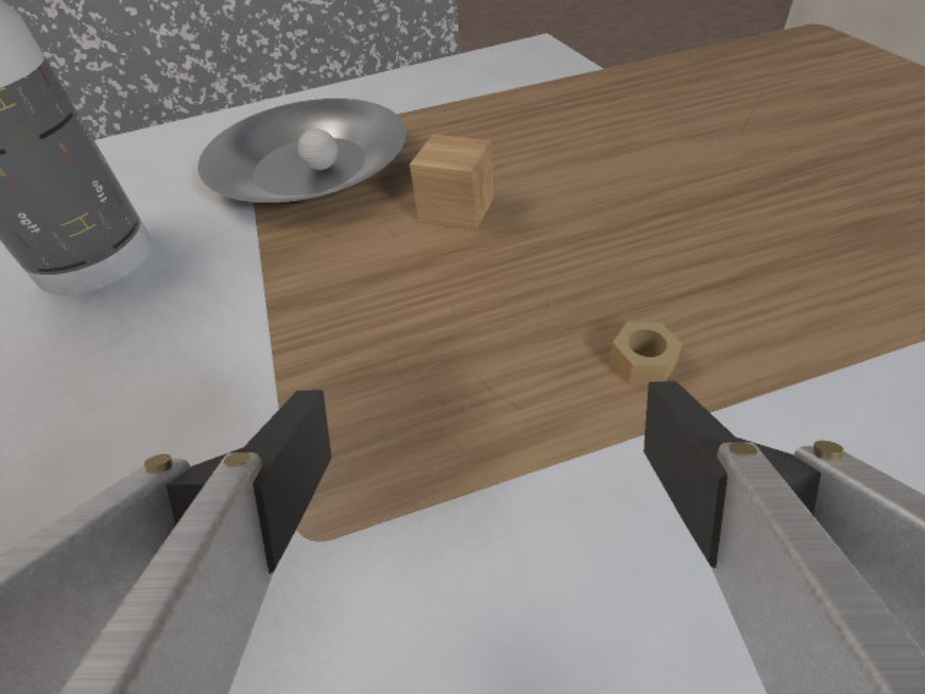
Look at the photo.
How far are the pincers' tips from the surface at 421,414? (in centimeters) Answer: 10.3 cm
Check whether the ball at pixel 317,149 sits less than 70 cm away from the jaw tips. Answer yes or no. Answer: yes
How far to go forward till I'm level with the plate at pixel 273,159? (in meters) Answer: 0.288 m
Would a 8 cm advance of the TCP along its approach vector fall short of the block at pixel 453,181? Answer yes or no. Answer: yes
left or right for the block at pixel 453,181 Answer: left
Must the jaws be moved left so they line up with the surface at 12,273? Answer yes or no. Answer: yes
